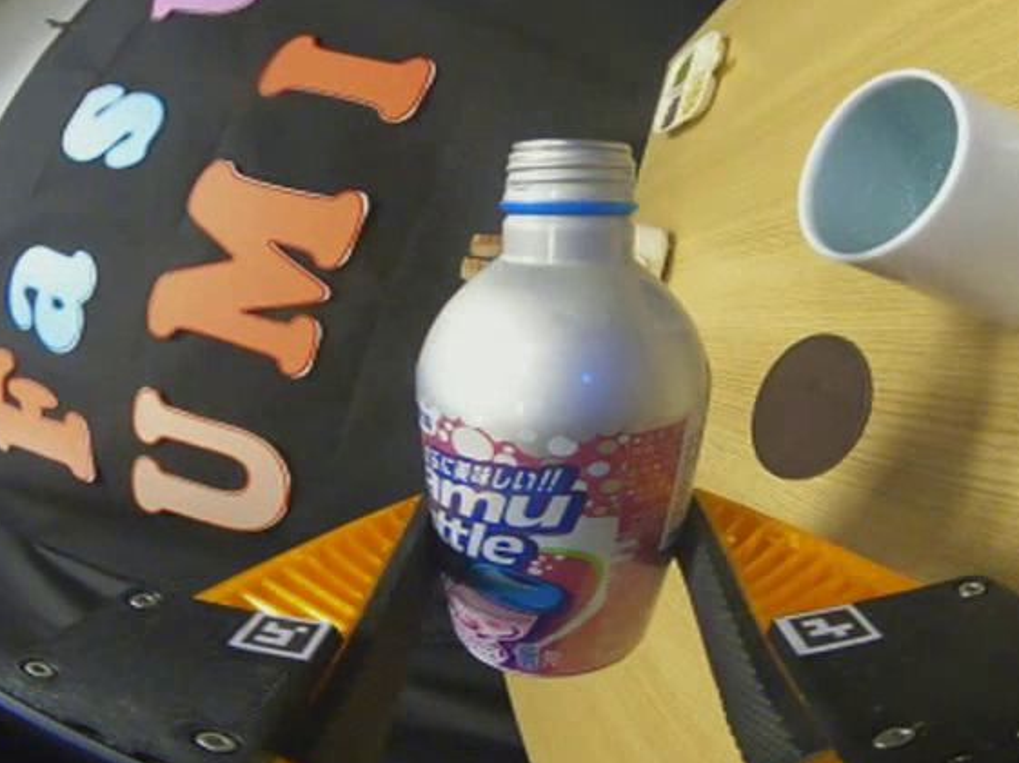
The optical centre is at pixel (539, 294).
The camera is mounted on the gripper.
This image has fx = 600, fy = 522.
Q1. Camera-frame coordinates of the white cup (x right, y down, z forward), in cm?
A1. (10.0, -2.6, 10.9)

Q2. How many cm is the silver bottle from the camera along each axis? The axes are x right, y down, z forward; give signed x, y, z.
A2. (0.4, 2.4, 9.9)

